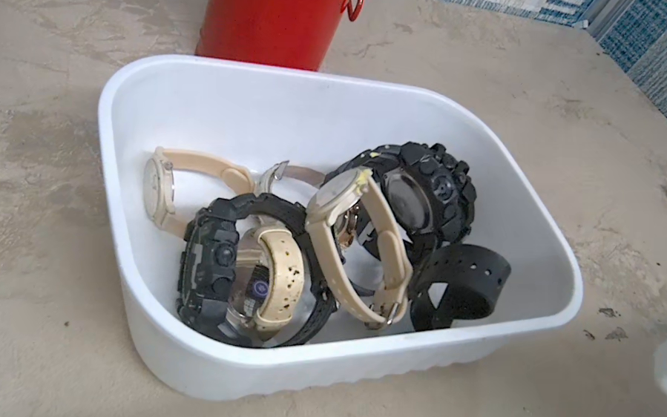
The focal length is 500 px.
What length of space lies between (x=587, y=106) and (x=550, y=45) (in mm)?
117

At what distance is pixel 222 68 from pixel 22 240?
127 millimetres

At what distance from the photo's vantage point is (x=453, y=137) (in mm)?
352

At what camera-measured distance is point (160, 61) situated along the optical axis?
24.3 cm

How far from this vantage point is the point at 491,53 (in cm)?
61.3

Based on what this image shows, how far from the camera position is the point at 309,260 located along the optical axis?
240 mm

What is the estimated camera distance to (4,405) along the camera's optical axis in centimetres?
17.5

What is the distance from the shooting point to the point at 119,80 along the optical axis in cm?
22.5

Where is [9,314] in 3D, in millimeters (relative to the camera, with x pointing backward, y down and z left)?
(-199, 43, 142)

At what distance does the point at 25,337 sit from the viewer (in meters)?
0.195

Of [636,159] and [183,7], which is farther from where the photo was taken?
[636,159]

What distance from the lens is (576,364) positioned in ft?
1.084

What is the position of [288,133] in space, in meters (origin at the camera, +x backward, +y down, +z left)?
(-0.307, -0.040, 0.029)

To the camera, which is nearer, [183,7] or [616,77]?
[183,7]

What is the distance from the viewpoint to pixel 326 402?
0.236m

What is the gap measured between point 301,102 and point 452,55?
1.037 feet

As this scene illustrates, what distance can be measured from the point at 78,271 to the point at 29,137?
0.088 m

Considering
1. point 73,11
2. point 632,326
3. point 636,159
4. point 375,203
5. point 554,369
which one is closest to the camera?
point 375,203

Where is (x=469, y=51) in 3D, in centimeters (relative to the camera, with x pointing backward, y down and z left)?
(-59.1, -15.3, -14.1)

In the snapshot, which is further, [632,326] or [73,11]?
[632,326]

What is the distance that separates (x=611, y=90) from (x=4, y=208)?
0.691 metres

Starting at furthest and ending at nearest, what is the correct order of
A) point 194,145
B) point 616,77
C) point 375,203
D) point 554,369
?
point 616,77 > point 554,369 > point 194,145 > point 375,203

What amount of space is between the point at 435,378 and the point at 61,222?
21.3cm
